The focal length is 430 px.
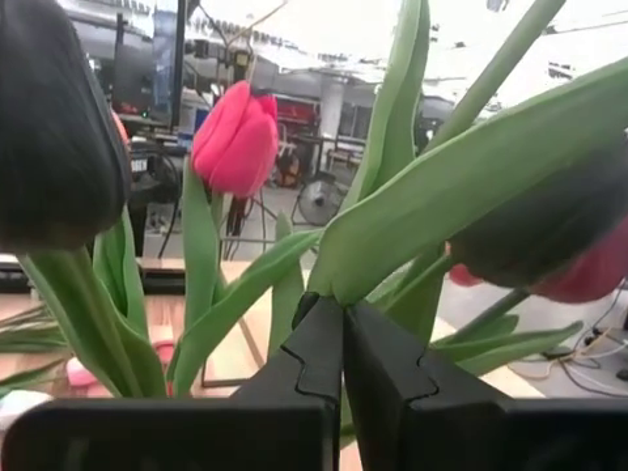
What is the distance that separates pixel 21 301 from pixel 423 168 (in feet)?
2.206

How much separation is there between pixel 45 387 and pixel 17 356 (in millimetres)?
74

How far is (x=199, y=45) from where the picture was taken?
4.152 feet

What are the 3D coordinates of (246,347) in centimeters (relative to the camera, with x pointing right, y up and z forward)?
(-9.5, -15.7, 59.2)

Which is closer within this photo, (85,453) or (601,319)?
(85,453)

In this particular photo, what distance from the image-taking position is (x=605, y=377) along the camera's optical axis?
260.9 centimetres

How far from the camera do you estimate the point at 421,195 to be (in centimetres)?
10.4

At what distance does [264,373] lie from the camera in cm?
6.5

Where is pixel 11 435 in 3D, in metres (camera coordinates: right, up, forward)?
(-0.026, -0.017, 0.035)

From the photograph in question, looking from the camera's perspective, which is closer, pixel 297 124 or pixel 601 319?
pixel 601 319

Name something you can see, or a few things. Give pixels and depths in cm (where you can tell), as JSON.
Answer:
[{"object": "red tulip", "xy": [236, 138], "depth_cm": 17.7}, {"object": "dark maroon tulip", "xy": [4, 118]}]

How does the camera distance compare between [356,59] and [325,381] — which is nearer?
[325,381]

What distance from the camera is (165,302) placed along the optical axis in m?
0.673

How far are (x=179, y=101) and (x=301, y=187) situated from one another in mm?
3983

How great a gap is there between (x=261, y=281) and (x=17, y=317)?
49.4cm

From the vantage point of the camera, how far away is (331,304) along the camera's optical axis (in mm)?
98

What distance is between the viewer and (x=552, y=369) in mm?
2599

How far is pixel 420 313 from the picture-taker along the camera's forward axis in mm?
132
